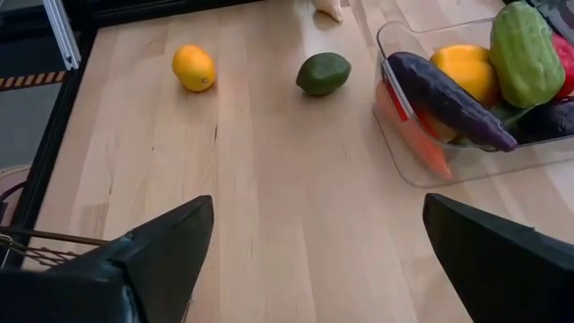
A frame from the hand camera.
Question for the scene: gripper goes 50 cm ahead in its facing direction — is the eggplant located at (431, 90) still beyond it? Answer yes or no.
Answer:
No.
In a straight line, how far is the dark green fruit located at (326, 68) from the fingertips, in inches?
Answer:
~12.0 in.
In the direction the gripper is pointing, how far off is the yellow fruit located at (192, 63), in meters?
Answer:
~0.332 m.
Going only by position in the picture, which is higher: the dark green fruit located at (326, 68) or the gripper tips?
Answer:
The dark green fruit located at (326, 68).
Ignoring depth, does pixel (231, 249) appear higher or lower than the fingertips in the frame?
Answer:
Lower.
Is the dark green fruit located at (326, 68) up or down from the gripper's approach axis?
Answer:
Up.
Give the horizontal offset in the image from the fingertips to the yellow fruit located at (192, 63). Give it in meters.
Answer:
0.142 m to the left.
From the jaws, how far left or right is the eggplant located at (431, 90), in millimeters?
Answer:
138 mm to the right.
